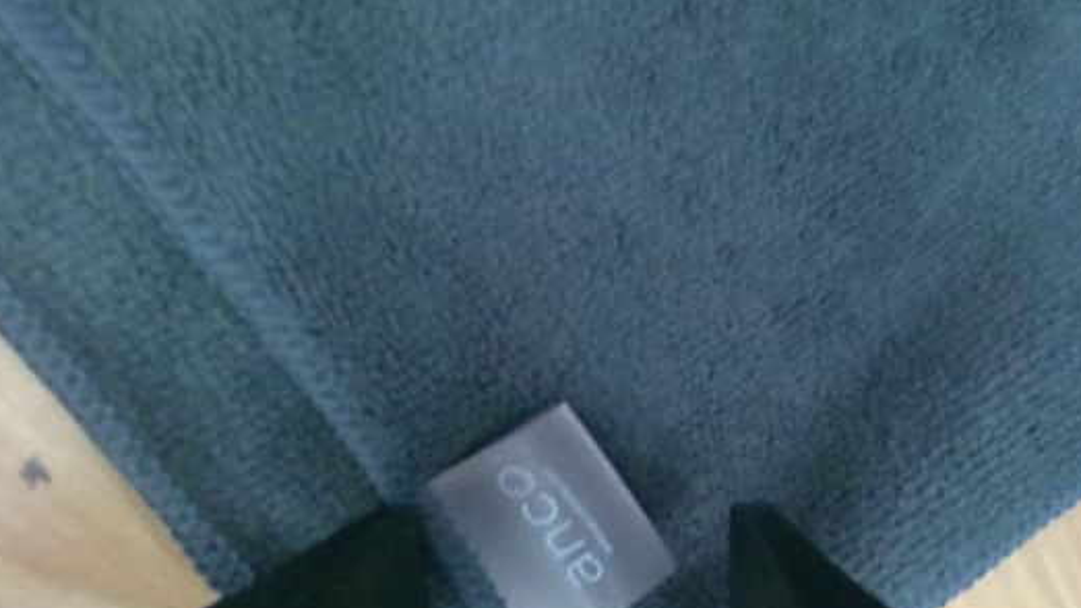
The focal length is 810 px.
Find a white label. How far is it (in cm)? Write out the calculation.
Location: (552, 524)
Opposite edges: (486, 574), (620, 480)
Size in pixels = √((620 − 486)² + (574 − 480)²) = 164 px
Physical size ≈ 2.0 cm
Distance from the camera = focal length × physical size / size in pixels = 810 × 2.0 / 164 = 9.9 cm
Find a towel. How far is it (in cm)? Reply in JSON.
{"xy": [813, 158], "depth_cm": 11.5}
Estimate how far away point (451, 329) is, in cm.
9.8
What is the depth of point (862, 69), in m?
0.12
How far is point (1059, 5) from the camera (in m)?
0.13
